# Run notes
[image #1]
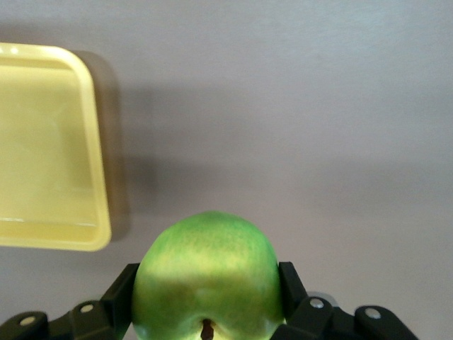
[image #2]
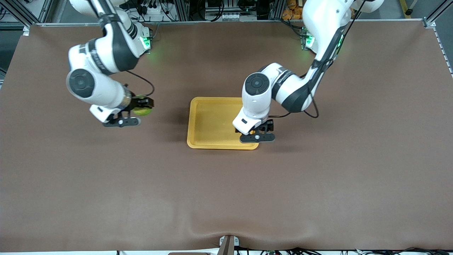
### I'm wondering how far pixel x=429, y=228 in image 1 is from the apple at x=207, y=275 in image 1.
39.5cm

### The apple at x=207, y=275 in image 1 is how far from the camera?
12.4cm

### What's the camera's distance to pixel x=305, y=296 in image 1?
11.5cm

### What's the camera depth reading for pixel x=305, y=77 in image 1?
31.5cm

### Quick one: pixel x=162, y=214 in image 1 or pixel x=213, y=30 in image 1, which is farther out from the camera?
pixel x=162, y=214 in image 1

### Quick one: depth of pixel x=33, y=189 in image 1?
37.6cm

